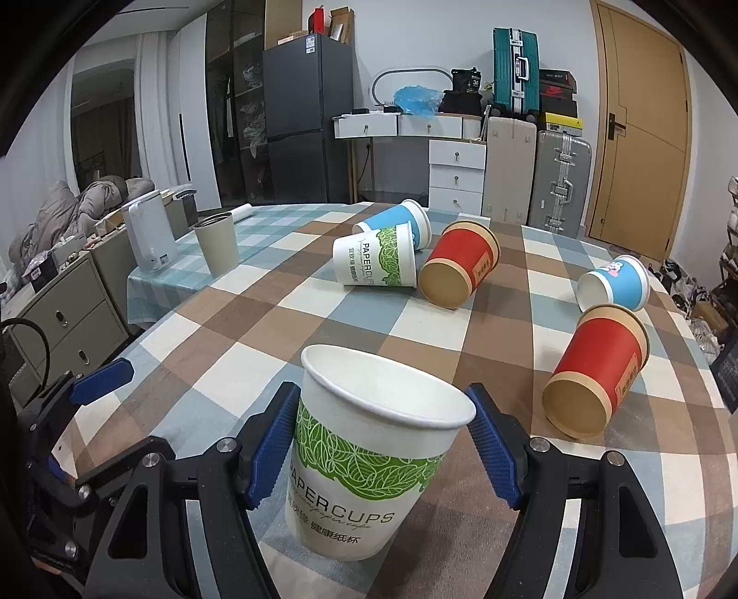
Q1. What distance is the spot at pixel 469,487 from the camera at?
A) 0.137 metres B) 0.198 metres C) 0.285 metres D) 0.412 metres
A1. A

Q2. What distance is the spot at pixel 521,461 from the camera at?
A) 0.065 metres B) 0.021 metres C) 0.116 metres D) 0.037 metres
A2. A

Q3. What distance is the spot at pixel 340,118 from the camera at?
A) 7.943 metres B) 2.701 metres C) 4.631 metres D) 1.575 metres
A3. D

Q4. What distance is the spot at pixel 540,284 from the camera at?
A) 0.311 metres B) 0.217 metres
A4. A

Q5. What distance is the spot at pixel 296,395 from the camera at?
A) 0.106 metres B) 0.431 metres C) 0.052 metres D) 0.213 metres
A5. A

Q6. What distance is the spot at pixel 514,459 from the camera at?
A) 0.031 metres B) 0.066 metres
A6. B

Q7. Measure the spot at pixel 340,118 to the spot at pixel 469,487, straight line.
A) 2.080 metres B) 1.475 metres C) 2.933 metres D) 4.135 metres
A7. A

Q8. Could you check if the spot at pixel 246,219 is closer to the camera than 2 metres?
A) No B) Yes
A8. B

